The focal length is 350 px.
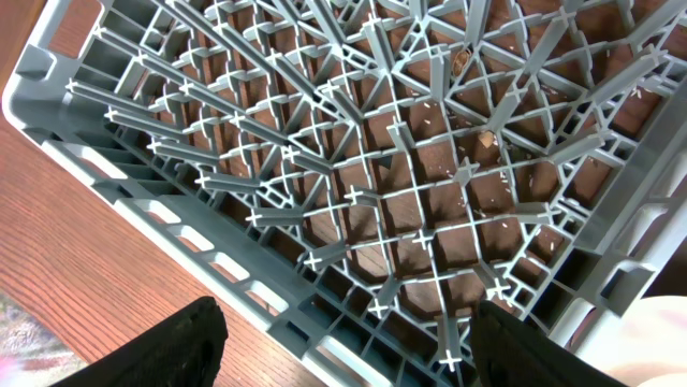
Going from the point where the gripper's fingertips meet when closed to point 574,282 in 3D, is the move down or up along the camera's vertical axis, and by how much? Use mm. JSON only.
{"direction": "down", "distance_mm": 28}

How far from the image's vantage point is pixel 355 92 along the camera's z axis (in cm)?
32.7

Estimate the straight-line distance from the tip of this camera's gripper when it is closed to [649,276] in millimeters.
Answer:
184

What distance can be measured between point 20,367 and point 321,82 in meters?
0.836

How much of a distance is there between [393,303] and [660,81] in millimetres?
268

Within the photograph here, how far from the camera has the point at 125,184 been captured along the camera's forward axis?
0.299 metres

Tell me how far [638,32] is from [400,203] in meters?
0.221

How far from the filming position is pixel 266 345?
1.128ft

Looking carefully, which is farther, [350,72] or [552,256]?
[350,72]

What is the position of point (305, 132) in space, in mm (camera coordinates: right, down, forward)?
(-38, -57, 326)

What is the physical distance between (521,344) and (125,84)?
445mm

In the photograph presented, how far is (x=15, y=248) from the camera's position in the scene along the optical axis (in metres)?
0.433

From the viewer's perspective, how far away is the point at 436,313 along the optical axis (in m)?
0.303

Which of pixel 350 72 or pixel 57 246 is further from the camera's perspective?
pixel 57 246

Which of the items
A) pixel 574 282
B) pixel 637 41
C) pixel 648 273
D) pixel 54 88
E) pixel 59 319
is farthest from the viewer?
pixel 59 319

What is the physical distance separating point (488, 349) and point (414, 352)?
9.48 inches

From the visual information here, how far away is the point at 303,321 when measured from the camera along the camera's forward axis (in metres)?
0.262

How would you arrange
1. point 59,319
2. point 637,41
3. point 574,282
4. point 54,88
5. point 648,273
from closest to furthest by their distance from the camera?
point 648,273, point 574,282, point 637,41, point 54,88, point 59,319

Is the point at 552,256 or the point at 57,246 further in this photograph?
the point at 57,246

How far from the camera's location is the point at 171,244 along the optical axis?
0.850ft

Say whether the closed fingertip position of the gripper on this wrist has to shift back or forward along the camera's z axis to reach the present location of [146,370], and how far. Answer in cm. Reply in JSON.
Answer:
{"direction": "back", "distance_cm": 3.1}

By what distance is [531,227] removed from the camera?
0.921ft

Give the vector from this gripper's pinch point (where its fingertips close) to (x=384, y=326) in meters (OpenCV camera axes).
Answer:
(0.035, 0.084, 0.215)

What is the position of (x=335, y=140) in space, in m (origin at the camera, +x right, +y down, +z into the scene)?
(-0.010, -0.051, 0.330)

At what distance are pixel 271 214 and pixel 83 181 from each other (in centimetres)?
15.9

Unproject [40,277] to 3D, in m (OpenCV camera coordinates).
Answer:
(-0.374, 0.102, 0.421)

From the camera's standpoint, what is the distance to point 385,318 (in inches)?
12.19
